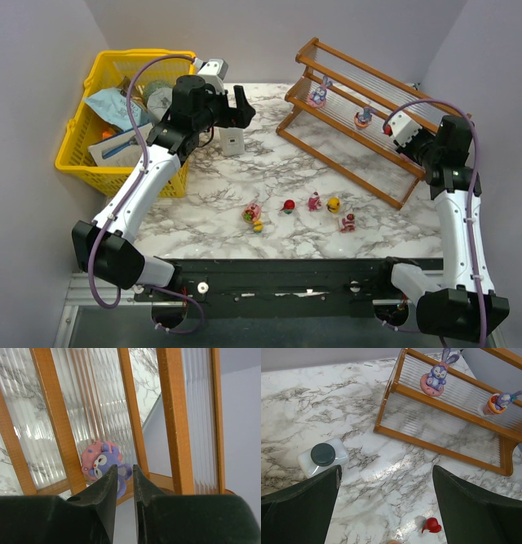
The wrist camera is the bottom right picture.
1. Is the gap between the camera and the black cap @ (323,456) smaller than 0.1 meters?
No
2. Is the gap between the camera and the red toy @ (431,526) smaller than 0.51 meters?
Yes
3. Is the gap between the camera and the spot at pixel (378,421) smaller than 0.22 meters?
No
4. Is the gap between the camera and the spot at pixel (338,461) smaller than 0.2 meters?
No
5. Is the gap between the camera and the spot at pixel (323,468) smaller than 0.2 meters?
No
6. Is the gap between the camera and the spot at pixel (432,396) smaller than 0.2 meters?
No
